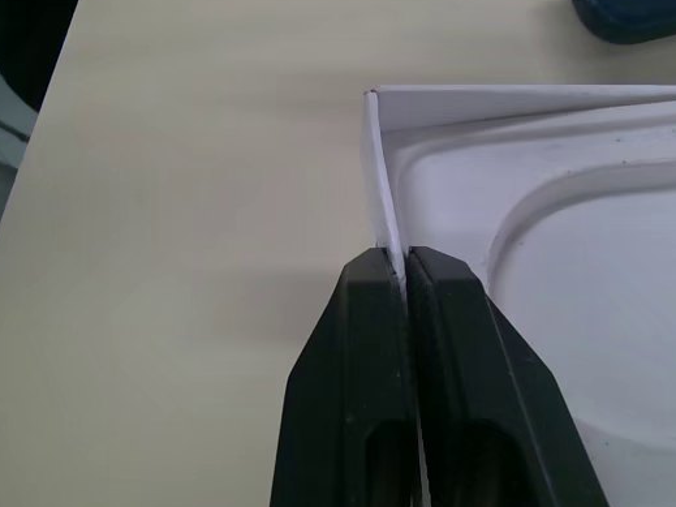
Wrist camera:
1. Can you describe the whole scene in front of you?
My black gripper jaws are closed around the thin side wall of a white, tray-like object with a rounded recess in it. It sits on a pale, cream-coloured surface. Part of a dark blue object shows at the top right, and there is a dark area beyond the surface's edge at the top left.
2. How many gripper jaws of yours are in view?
Two of my gripper jaws are in view.
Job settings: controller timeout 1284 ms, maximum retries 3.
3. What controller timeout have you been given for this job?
The controller timeout is 1284 ms.
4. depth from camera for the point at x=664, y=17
0.128 meters
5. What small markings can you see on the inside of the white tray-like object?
A few small dark specks
